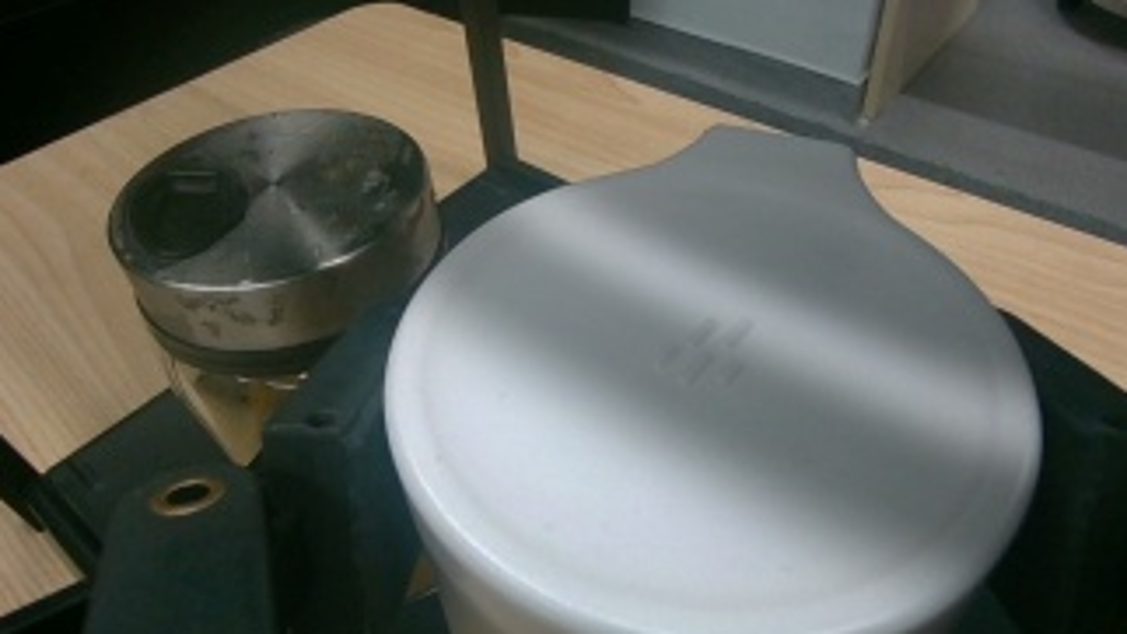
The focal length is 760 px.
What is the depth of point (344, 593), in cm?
7.1
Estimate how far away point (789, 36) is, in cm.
157.9
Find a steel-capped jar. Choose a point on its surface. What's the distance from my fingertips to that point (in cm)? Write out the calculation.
Where the fingertips would meet: pixel (672, 336), depth ≈ 11.2 cm
Steel-capped jar: pixel (274, 229), depth ≈ 12.8 cm
Ahead = object depth - fingertip depth = 12.8 - 11.2 = 1.6 cm
Right of the fingertips ≈ -6.5 cm
Down from the fingertips ≈ -1.7 cm
Total distance = √(ahead² + right² + down²) = √(1.6² + (-6.5)² + (-1.7)²) = 6.9 cm
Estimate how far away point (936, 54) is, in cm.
179.2
